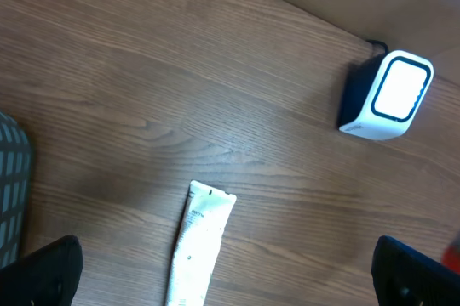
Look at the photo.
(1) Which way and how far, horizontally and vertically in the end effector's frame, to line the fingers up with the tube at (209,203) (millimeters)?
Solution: left 20 millimeters / down 163 millimeters
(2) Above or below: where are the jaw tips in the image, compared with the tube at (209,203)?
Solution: below
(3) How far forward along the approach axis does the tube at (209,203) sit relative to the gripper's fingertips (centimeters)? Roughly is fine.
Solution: about 25 centimeters
